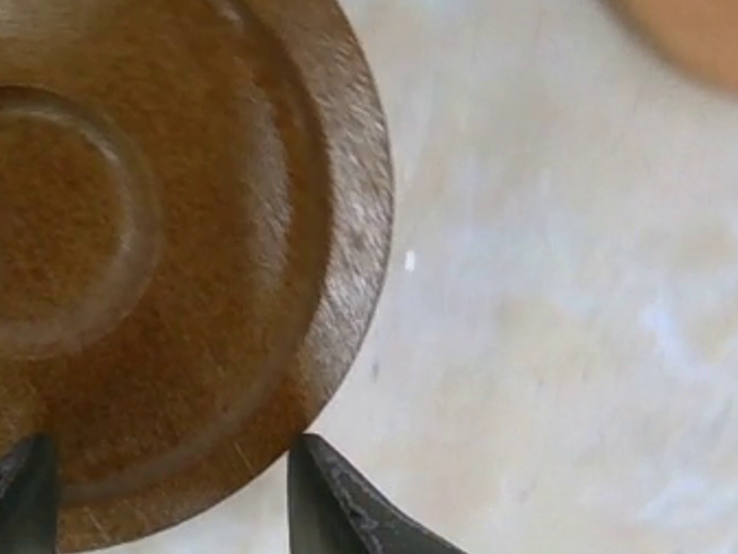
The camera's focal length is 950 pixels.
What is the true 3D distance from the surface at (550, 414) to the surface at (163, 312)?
Estimated: 7.3 cm.
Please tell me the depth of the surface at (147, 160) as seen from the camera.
I'd say 13.5 cm.
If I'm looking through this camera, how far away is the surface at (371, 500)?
The depth is 11.4 cm.
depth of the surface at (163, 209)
Somewhere near 13.8 cm.
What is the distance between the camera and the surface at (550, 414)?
It's roughly 17.3 cm from the lens.
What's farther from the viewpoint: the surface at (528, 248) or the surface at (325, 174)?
My answer is the surface at (528, 248).
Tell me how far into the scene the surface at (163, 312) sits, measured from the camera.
14.1 cm, roughly.
